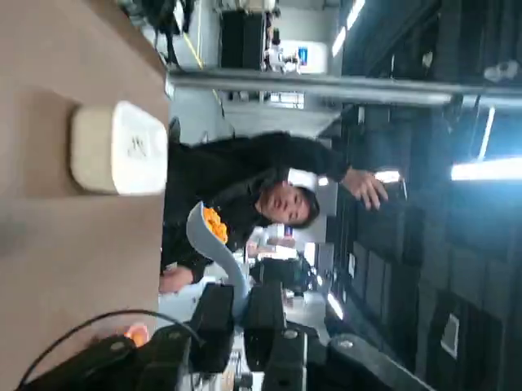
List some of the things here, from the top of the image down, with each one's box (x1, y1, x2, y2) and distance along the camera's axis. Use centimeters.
1. white plastic container: [70, 101, 168, 196]; 39.3 cm
2. orange bowl: [124, 323, 150, 348]; 52.8 cm

